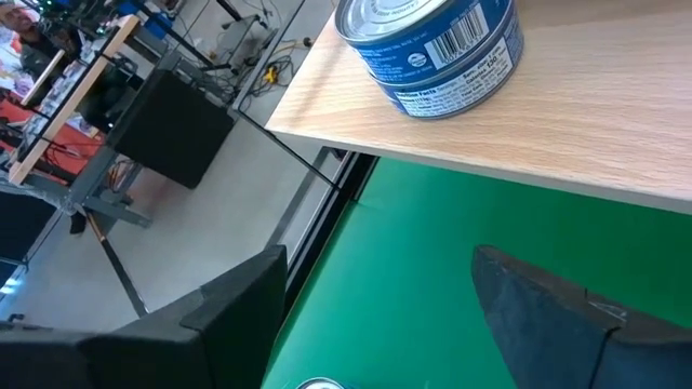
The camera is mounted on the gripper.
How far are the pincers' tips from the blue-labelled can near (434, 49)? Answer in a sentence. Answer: It's 4.2 in.
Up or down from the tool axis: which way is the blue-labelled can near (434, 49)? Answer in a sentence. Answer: You'd move up.
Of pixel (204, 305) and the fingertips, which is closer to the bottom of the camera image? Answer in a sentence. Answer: Pixel (204, 305) is nearer the bottom of the camera image than the fingertips.
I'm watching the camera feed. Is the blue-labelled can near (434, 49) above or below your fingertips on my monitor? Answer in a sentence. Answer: The blue-labelled can near (434, 49) appears above the fingertips in the shot.
